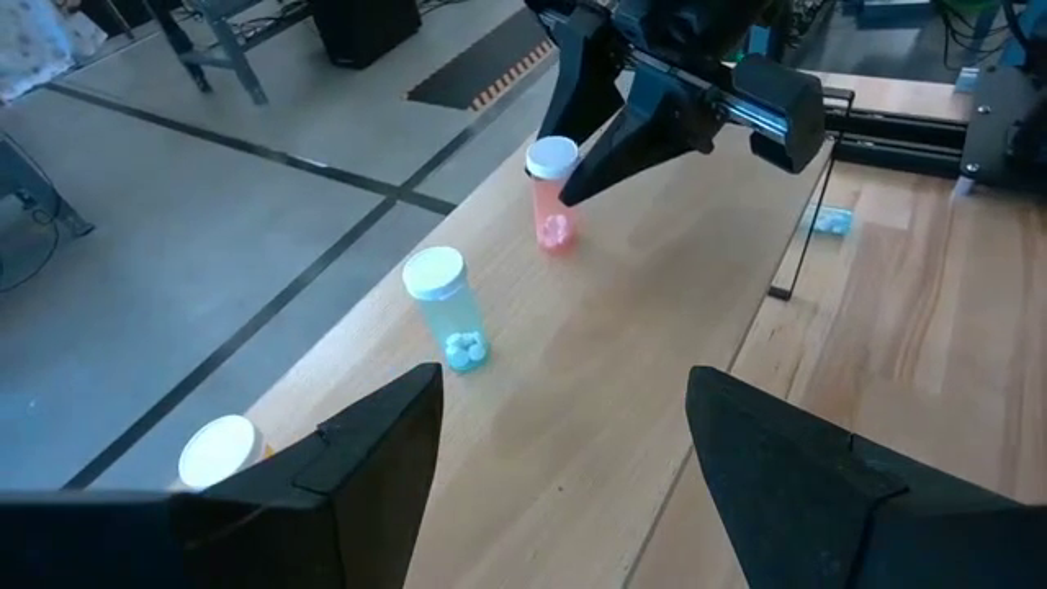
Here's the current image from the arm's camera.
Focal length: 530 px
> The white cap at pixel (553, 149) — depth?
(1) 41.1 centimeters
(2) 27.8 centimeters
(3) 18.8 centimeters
2
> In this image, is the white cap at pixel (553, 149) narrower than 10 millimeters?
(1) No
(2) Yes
1
